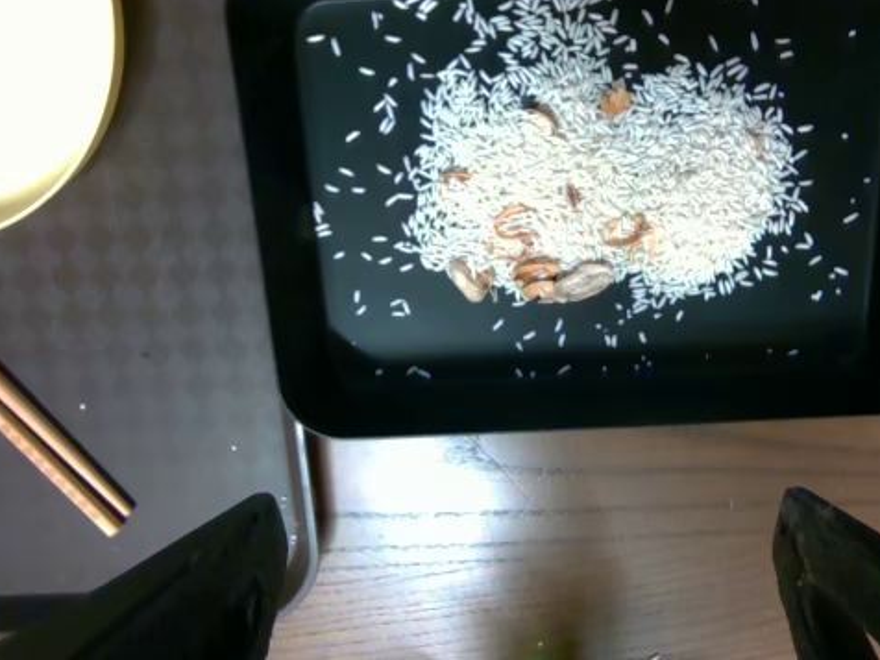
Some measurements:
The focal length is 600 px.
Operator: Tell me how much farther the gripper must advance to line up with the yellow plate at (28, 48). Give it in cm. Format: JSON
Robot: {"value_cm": 19.8}
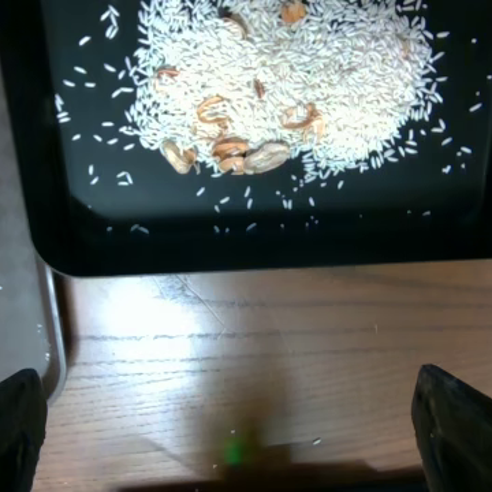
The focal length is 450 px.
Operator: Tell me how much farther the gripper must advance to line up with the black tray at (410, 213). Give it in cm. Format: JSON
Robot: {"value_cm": 18.3}
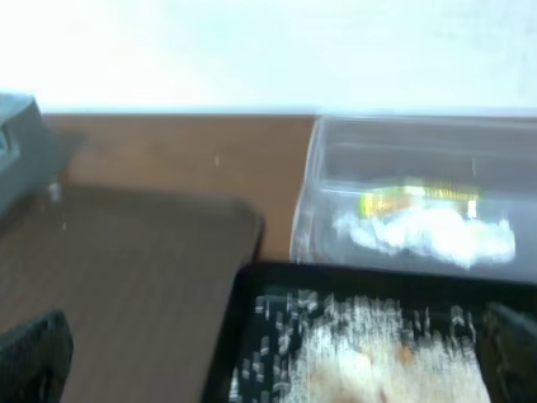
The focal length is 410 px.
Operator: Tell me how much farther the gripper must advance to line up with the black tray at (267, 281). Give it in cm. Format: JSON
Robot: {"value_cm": 23.7}
